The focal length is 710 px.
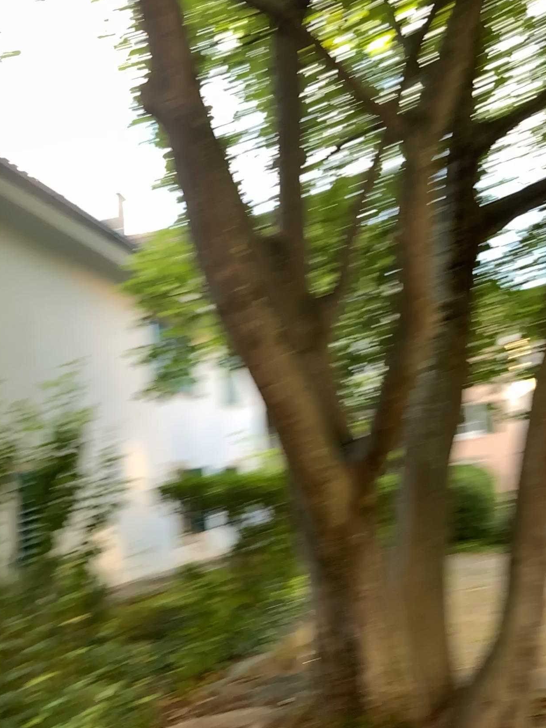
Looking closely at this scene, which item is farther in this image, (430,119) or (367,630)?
(367,630)

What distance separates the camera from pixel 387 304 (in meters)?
3.50

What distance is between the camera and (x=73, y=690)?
339 cm

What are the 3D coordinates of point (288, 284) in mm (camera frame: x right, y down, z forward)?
(59, -304, 2695)

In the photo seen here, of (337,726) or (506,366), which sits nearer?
(337,726)

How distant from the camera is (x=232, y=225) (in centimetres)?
263

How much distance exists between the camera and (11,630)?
3.33 metres

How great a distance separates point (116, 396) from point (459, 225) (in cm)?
298

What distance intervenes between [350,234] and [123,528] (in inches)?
91.0

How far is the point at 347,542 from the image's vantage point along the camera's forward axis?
335 centimetres

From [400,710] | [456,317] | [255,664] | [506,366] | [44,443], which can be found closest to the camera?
[456,317]

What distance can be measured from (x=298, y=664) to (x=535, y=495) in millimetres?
1917

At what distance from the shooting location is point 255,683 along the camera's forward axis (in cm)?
424

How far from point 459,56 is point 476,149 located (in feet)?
1.00

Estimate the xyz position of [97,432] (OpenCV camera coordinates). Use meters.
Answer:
(-1.16, 0.45, 4.62)

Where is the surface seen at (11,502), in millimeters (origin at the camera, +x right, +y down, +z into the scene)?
(-1546, 817, 4140)

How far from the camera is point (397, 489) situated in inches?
125

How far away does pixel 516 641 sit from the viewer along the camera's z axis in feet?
11.4

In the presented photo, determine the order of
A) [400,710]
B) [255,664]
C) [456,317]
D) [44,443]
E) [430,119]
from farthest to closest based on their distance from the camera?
[255,664] → [44,443] → [400,710] → [456,317] → [430,119]

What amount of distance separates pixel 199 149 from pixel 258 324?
70 centimetres

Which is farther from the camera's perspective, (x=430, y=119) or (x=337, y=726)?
(x=337, y=726)

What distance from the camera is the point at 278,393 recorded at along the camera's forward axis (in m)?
2.78

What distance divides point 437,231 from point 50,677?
8.93 feet
